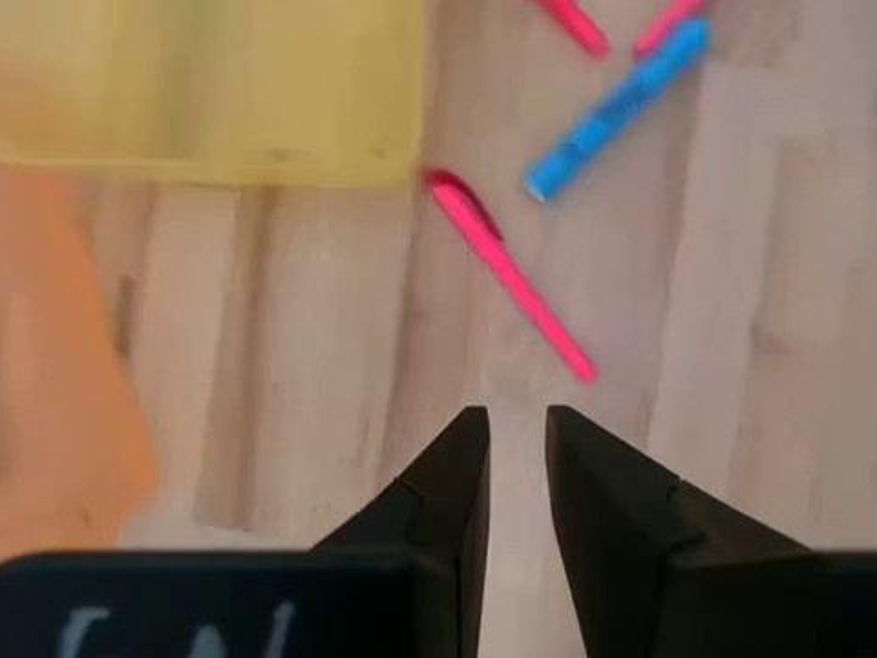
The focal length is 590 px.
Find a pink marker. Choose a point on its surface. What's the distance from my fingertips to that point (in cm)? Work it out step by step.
Where the fingertips would meet: at (521, 438), depth ≈ 11.0 cm
Pink marker: at (452, 192), depth ≈ 30.2 cm
Ahead = object depth - fingertip depth = 30.2 - 11.0 = 19.2 cm
Right of the fingertips ≈ -1.8 cm
Down from the fingertips ≈ -9.1 cm
Distance = sqrt(ahead^2 + right^2 + down^2) = sqrt(19.2^2 + (-1.8)^2 + (-9.1)^2) = 21.3 cm
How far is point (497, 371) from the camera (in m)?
0.313
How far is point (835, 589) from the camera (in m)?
0.035
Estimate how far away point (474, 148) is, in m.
0.309
